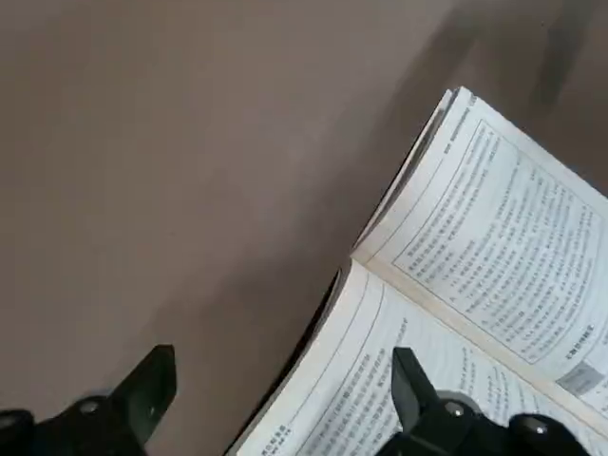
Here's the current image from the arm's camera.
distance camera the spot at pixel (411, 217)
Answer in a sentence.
The spot at pixel (411, 217) lies at roughly 9.0 inches from the camera.

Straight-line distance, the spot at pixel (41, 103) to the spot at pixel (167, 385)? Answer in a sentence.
A string stretched from the spot at pixel (41, 103) to the spot at pixel (167, 385) would measure 7.4 inches.

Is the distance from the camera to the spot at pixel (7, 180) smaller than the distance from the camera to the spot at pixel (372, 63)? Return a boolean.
true

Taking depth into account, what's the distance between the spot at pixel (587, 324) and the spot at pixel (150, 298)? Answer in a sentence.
Measured in 3D, the distance from the spot at pixel (587, 324) to the spot at pixel (150, 298) is 10.7 inches.

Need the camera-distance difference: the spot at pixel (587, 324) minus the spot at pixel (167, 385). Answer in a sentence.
Subtracting the depth of the spot at pixel (167, 385) from that of the spot at pixel (587, 324) gives 4.1 inches.

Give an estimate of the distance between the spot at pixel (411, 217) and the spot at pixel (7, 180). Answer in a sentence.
The spot at pixel (411, 217) and the spot at pixel (7, 180) are 9.1 inches apart.

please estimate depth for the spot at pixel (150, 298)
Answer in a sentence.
The spot at pixel (150, 298) sits 8.1 inches from the camera.

